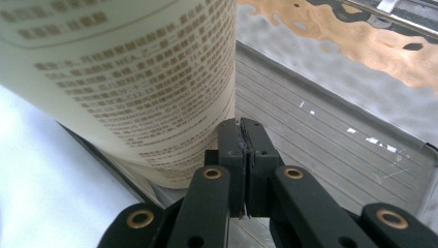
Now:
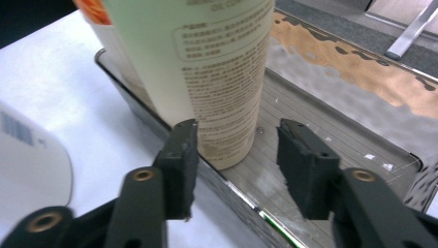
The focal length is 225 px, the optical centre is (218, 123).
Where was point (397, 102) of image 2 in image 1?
[415, 82]
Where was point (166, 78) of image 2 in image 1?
[27, 85]
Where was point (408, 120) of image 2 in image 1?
[428, 103]
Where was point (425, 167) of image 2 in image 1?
out of view
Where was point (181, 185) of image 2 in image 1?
on the gripper
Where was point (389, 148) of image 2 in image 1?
[401, 138]
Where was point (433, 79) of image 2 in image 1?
out of view
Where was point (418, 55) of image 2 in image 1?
hidden
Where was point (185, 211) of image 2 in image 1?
on the gripper
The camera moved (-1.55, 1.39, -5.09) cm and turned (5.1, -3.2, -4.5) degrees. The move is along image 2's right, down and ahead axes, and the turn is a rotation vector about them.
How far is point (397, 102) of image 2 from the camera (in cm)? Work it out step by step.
Same point in image 1: (415, 82)
Lens distortion: small
Without the rotation = (415, 82) rotated by (-5.1, 3.2, 4.5) degrees = (438, 117)
Shift in x = 438 − 397 = 41 px
Pixels from centre = 438 − 218 = 220 px
Depth = (focal length × move right − pixels from centre × move ahead) ÷ shift = (225 × (-1.55) − 220 × (-5.09)) ÷ 41 = (-348.75 − (-1119.8)) ÷ 41 = 771.05 ÷ 41 = 18.8 cm
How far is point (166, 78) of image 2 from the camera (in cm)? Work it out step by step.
Same point in image 1: (27, 85)
Lens distortion: small
Without the rotation = (27, 85) rotated by (-5.1, 3.2, 4.5) degrees = (53, 93)
Shift in x = 53 − 166 = -113 px
Pixels from centre = 53 − 218 = -165 px
Depth = (focal length × move right − pixels from centre × move ahead) ÷ shift = (225 × (-1.55) − (-165) × (-5.09)) ÷ (-113) = (-348.75 − 839.85) ÷ (-113) = -1188.6 ÷ (-113) = 10.5 cm
